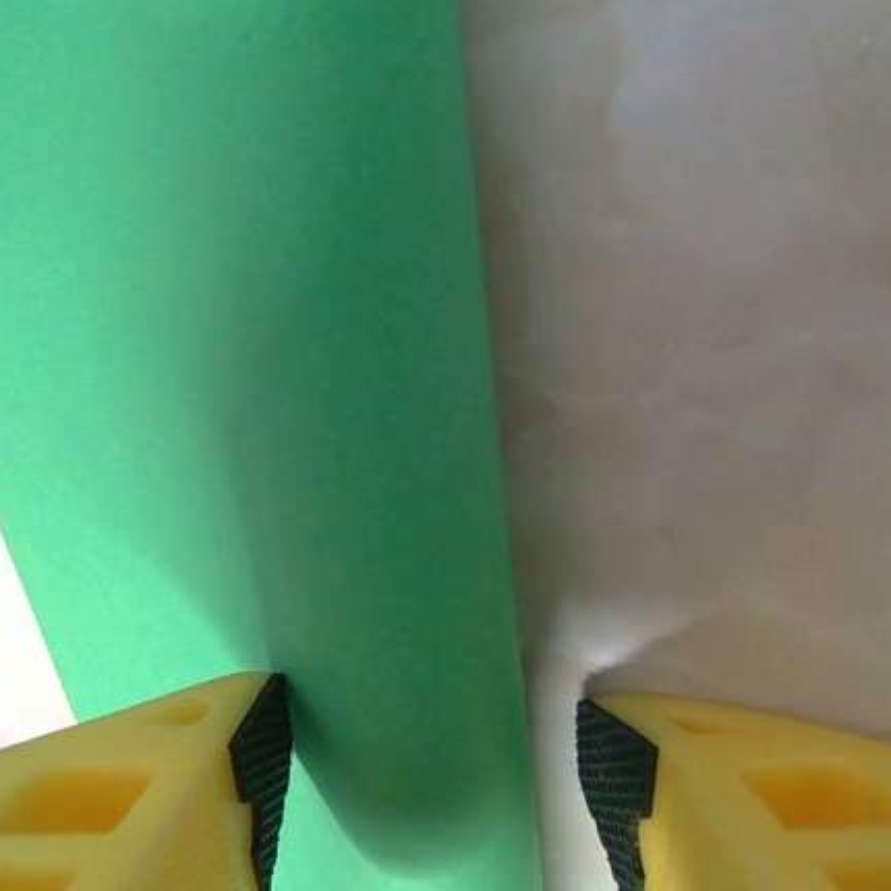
Find the depth of the green paper at (158, 133). Measure in cm. ~7.5 cm
camera view, up or down, to get the fingers pointed at the green paper at (158, 133) up
Tell me whether the green paper at (158, 133) is left or right of the end effector. left
